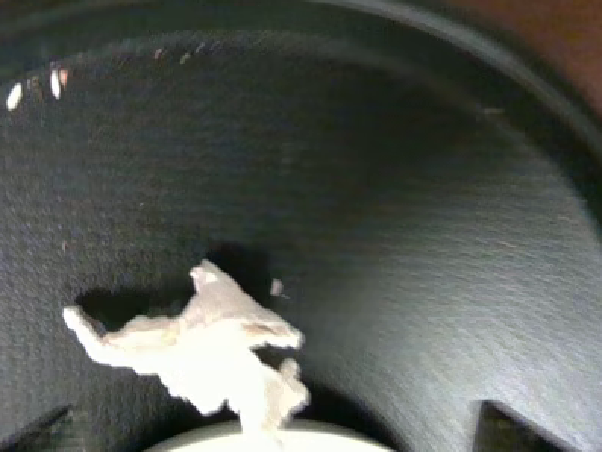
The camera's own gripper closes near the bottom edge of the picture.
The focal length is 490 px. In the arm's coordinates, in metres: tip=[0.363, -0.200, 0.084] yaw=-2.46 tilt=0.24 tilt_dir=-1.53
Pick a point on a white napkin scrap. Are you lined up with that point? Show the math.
White napkin scrap: pixel (199, 346)
Where the gripper would land: (252, 314)
Offset right in the image: about -0.017 m
Offset up in the image: about -0.011 m
Image right, in the arm's axes = (cos(yaw), sin(yaw)) = (cos(-2.46), sin(-2.46)) = (-0.777, -0.630)
Image up, in the arm's axes = (-sin(yaw), cos(yaw)) = (0.630, -0.777)
Move = offset right * image right + offset up * image up = -0.017 * (-0.777, -0.630) + (-0.011) * (0.630, -0.777) = (0.006, 0.019) m
Target = tip + move = (0.363, -0.200) + (0.006, 0.019) = (0.369, -0.181) m
Length of the move = sqrt(0.006^2 + 0.019^2) = 0.01992 m
Lined up (within 0.02 m)? 0.01992 < 0.02, so yes
